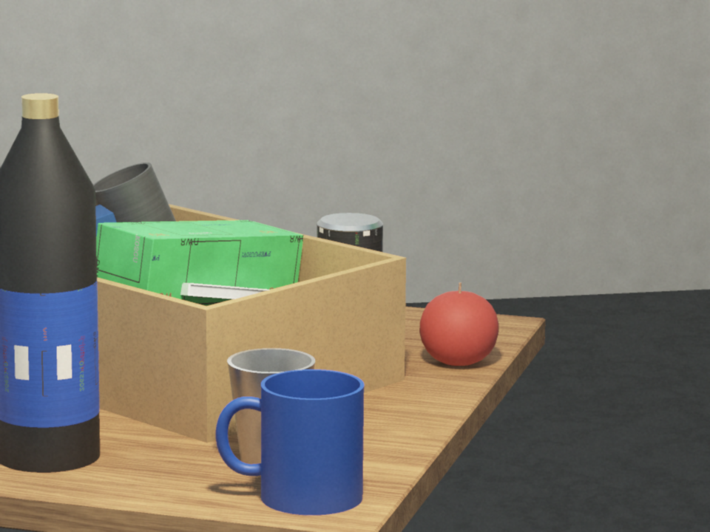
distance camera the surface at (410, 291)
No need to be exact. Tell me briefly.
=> 4.9 m.
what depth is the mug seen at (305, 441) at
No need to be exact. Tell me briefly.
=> About 1.8 m from the camera.
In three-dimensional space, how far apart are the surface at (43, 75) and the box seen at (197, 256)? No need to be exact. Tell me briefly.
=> 2.6 m
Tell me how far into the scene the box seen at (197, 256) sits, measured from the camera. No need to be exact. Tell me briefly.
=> Close to 2.2 m.
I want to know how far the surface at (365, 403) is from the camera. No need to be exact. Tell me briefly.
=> About 2.2 m.
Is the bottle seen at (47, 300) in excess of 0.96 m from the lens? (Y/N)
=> Y
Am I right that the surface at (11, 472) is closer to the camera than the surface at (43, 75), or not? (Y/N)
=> Y
